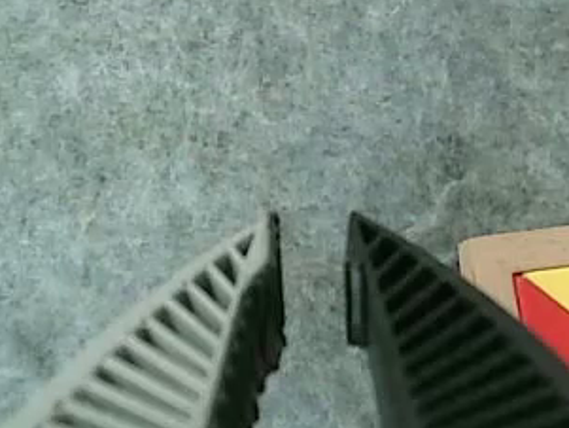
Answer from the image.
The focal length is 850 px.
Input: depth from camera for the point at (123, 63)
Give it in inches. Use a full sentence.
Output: The point at (123, 63) sits 8.6 in from the camera.
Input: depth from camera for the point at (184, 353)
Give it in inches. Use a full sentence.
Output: The point at (184, 353) sits 4.1 in from the camera.
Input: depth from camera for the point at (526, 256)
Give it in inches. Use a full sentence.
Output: The point at (526, 256) sits 7.9 in from the camera.
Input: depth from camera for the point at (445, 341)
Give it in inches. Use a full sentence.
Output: The point at (445, 341) sits 4.1 in from the camera.
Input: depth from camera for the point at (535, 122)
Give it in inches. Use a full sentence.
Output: The point at (535, 122) sits 8.6 in from the camera.
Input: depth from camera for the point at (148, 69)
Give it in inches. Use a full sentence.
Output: The point at (148, 69) sits 8.6 in from the camera.
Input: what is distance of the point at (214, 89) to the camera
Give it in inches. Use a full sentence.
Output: From the look of it, the point at (214, 89) is 8.6 in from the camera.
